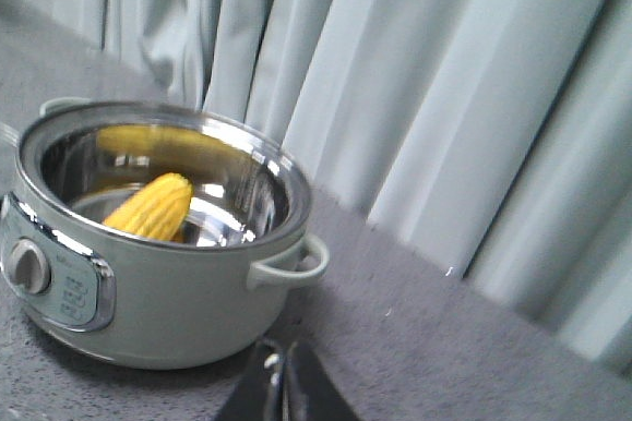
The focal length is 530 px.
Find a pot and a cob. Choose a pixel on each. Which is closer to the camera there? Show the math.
Pot: at (186, 298), depth ≈ 37.3 cm
Cob: at (153, 207), depth ≈ 45.2 cm
Compare the depths: 37.3 < 45.2
Closer to the camera: pot
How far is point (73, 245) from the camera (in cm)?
35.1
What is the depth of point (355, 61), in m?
0.691
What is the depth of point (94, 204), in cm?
49.8
